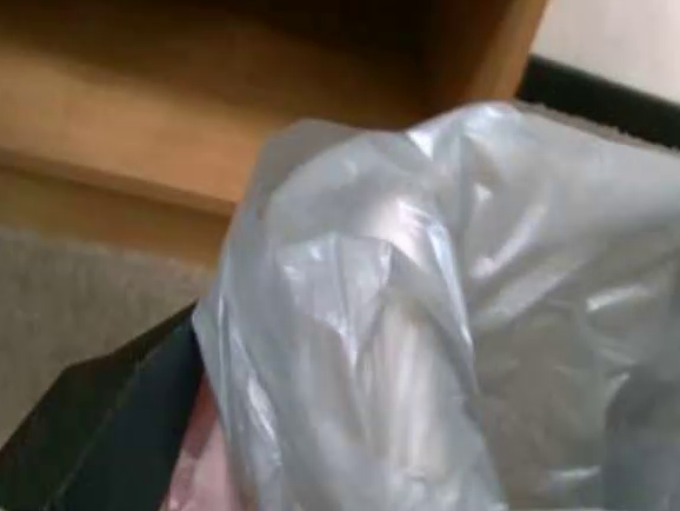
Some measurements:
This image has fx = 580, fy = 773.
- What's the depth of the point at 154,179 in this frame?
- 42.9 cm
- Of the two, the point at 248,18 and the point at 211,158, which one is farther back?
- The point at 248,18
- Of the point at 655,39 and the point at 185,251, which has the smaller depth?
- The point at 185,251
- Find the real distance, not the image one, between the point at 185,251 and the point at 7,312.
- 12.5 cm
- Tell me how far into the scene the point at 7,312 sits, measured from the camera.
- 42.7 cm
- What distance separates the point at 191,110 from the camera?
- 47.4 cm
- If you stretched a string from the point at 248,18 straight to the point at 211,158, how long would it be?
- 15.4 cm
